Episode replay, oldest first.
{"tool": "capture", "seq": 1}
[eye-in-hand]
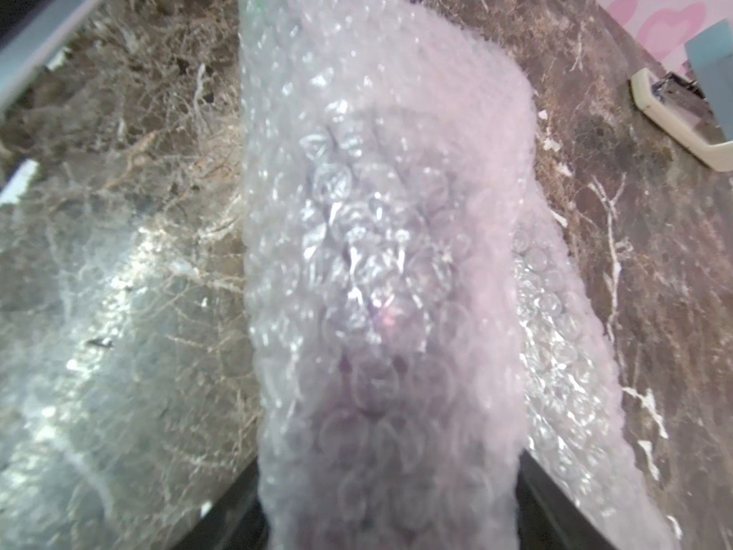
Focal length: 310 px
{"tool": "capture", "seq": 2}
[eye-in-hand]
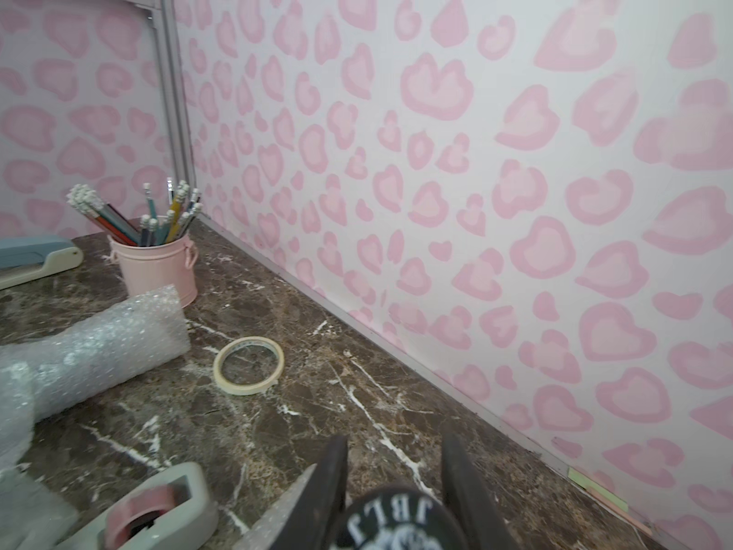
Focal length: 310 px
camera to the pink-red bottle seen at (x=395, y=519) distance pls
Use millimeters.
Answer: Depth: 63 mm.
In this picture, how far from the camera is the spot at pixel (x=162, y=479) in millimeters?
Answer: Approximately 290 mm.
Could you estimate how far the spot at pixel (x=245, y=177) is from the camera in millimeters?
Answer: About 672 mm.
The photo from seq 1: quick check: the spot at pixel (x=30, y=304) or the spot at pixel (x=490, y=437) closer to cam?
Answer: The spot at pixel (x=490, y=437) is in front.
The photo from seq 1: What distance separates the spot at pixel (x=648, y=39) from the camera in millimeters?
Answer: Maybe 365 mm.
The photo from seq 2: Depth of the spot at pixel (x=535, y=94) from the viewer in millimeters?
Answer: About 318 mm from the camera.
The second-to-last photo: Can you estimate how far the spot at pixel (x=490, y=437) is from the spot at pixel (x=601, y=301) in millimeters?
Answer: I'd say 160 mm.
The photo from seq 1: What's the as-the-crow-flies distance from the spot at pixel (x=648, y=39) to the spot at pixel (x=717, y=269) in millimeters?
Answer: Close to 306 mm.
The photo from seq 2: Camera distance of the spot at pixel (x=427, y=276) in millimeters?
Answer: About 472 mm.
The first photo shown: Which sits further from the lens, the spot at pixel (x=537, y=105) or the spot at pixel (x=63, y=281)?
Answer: The spot at pixel (x=537, y=105) is further.
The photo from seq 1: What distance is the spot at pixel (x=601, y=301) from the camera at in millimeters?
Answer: I'd say 178 mm.
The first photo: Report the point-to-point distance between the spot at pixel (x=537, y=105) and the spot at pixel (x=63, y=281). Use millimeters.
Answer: About 258 mm.
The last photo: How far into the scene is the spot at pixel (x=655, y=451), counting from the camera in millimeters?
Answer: Maybe 344 mm.
